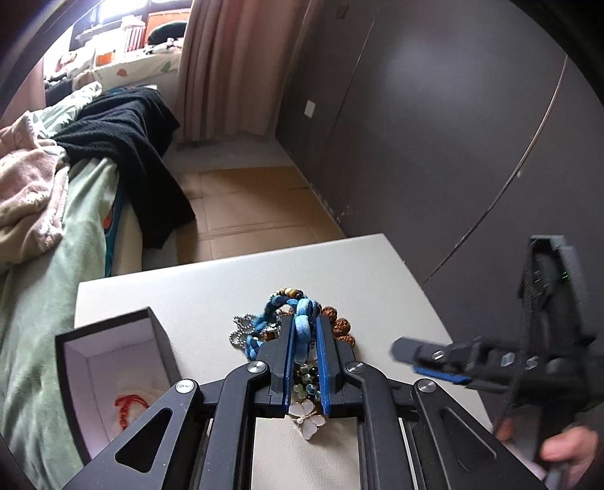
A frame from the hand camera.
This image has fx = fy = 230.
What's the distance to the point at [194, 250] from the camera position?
About 0.773 m from the camera.
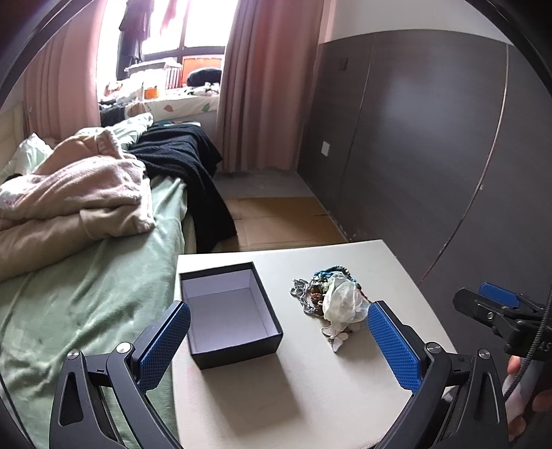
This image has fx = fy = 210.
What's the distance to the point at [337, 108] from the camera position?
About 1.081 m from the camera.
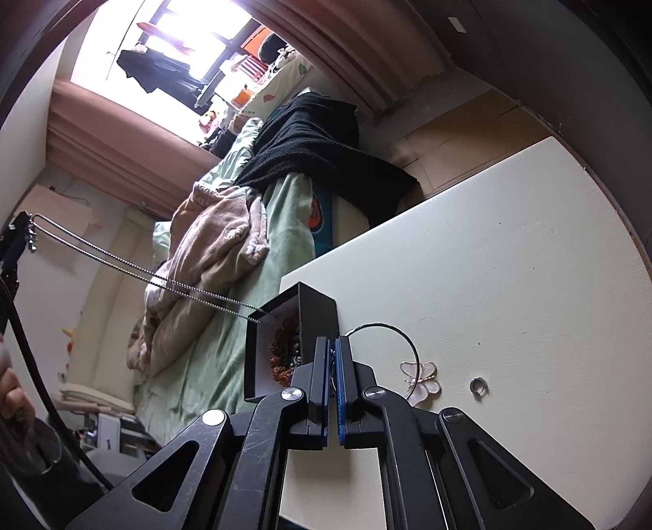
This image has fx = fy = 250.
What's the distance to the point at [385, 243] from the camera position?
About 0.282 m from the camera.
